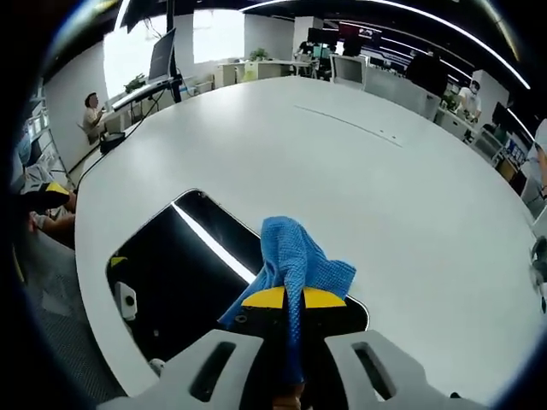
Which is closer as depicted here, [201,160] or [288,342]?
[288,342]

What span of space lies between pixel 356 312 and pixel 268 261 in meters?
0.078

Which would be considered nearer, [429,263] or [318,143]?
[429,263]

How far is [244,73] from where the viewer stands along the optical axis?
3.062 metres

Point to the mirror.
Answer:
(184, 273)

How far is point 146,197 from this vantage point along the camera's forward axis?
19.1 centimetres

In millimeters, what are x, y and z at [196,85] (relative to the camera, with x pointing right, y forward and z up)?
(-2174, 3343, 3042)

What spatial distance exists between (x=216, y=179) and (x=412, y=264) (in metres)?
0.243

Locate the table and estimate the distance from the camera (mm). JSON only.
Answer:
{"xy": [342, 171], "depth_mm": 234}

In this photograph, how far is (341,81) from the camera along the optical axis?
1.517 meters

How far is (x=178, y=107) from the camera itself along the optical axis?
1.595 feet

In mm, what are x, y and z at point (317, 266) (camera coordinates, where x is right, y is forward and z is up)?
(23, 116, -40)

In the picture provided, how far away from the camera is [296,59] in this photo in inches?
123.41

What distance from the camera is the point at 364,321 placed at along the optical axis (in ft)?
0.346

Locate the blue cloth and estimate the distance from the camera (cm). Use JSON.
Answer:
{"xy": [295, 256], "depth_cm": 11.6}

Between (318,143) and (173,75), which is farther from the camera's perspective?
(173,75)

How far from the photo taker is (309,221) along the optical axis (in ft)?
0.574

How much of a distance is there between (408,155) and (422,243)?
21.6cm

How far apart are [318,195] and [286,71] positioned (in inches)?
170.37

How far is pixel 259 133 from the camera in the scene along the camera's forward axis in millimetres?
302
